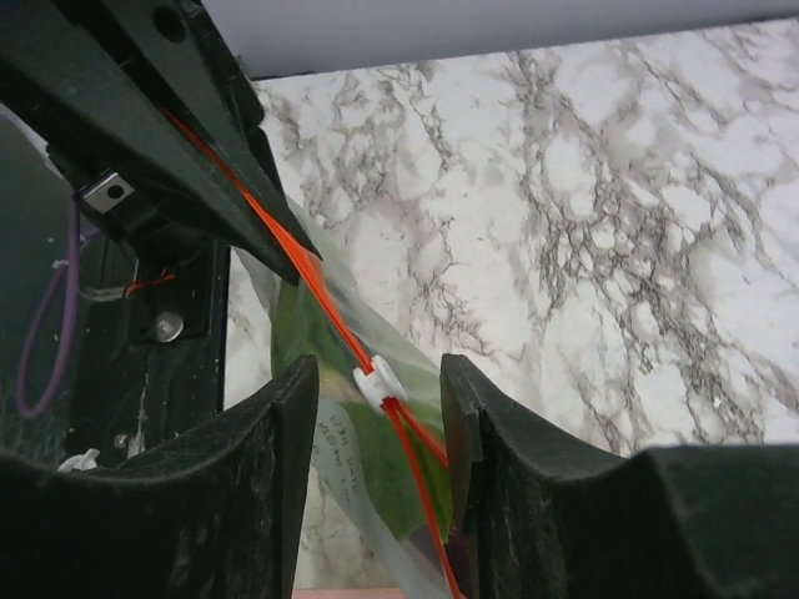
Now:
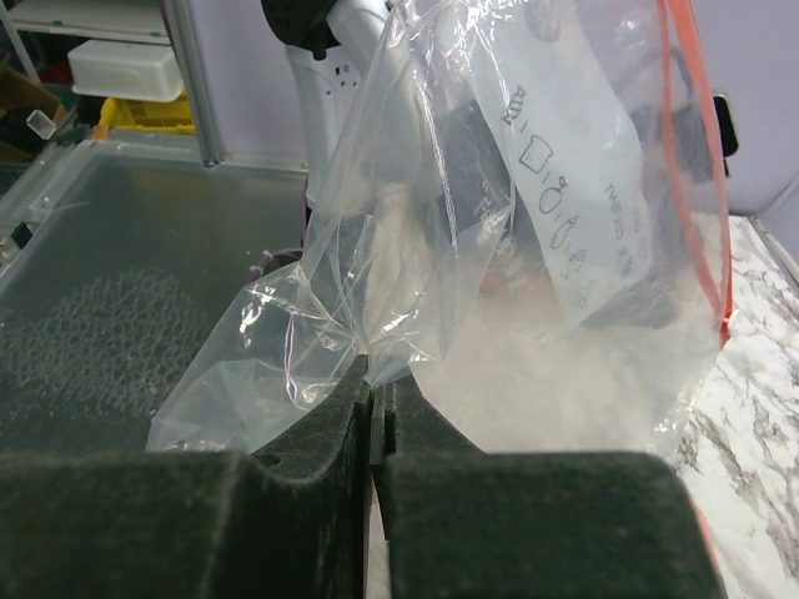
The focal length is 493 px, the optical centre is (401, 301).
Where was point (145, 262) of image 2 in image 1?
out of view
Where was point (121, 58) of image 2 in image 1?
out of view
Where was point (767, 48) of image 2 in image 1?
out of view
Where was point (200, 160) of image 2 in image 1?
out of view
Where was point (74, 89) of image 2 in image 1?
out of view
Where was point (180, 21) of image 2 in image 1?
out of view
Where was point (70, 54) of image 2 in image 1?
out of view
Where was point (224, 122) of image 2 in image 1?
out of view
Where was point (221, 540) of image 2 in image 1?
on the gripper
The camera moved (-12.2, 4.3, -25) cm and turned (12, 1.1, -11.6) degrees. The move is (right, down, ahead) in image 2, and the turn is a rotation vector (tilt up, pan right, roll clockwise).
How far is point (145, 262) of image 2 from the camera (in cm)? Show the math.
In image 1: out of view, so can't triangulate
Depth by eye ≈ 71.7 cm
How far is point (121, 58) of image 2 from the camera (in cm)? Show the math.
In image 1: out of view, so can't triangulate
Depth by eye ≈ 181.9 cm
